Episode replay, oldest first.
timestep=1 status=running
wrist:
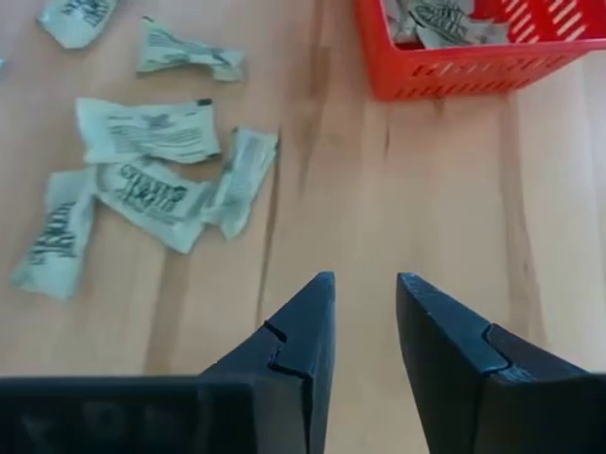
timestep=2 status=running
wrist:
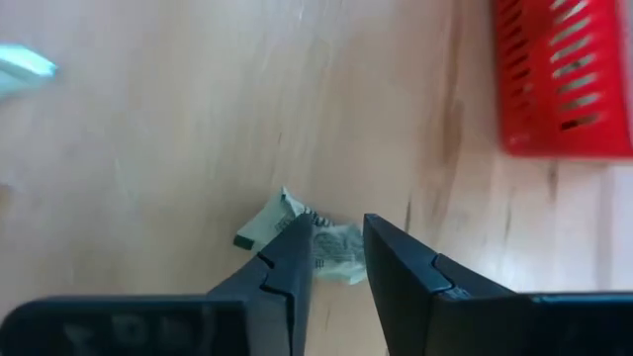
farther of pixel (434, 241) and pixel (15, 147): Pixel (434, 241).
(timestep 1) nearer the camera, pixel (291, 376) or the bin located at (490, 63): Pixel (291, 376).
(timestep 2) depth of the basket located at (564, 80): 4.7 in.
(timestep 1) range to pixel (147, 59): 8.1 in.
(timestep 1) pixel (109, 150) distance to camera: 7.3 in.
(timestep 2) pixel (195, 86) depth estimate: 4.4 in.
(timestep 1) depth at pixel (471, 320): 3.0 in.
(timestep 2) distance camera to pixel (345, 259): 4.6 in.
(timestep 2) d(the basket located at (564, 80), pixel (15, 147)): 7.3 in.
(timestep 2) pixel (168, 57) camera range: 4.3 in.
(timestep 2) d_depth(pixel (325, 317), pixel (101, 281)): 0.8 in.
